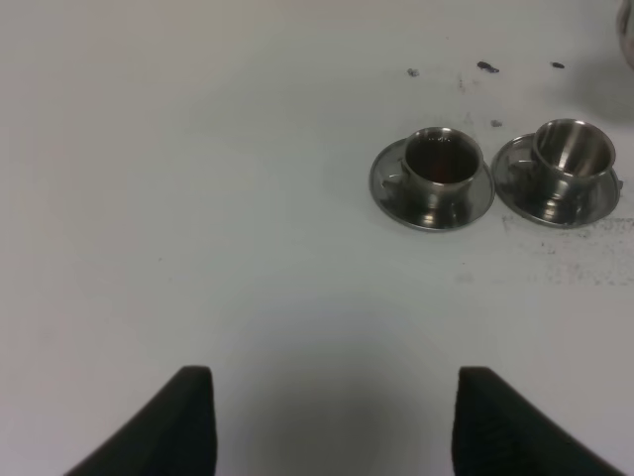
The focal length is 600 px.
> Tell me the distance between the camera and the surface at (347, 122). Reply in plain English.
Depth: 507 mm.
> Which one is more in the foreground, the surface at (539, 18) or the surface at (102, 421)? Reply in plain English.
Pretty sure it's the surface at (102, 421).
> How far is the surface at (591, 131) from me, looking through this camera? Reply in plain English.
About 450 mm.
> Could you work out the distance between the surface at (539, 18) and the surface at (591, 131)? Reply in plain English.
That's roughly 204 mm.
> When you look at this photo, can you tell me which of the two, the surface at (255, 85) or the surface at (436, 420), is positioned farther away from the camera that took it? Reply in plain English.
the surface at (255, 85)
